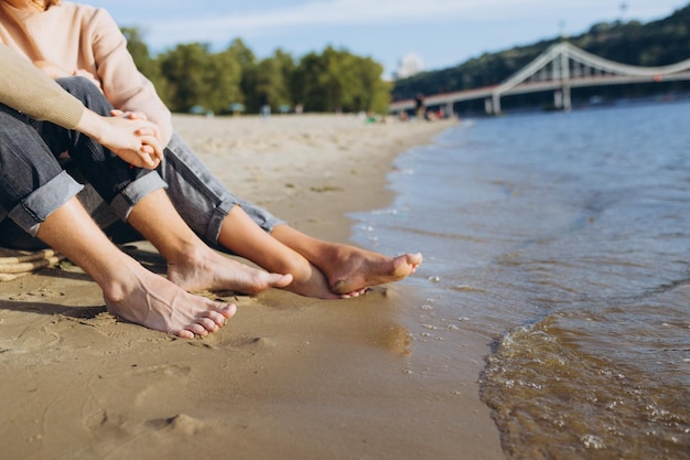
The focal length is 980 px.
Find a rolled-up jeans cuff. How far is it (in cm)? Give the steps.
Location: (44, 202)
Edge pixels: (17, 224), (73, 179)
Size in the image = sqrt((73 - 17)**2 + (224 - 179)**2) = 72 px
Real size ~ 14.0 cm
Distance from the camera = focal length * real size / size in the image = 980 * 14.0 / 72 = 190.6 cm
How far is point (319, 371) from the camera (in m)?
1.753
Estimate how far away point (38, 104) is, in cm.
187.6
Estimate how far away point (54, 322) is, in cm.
190.3
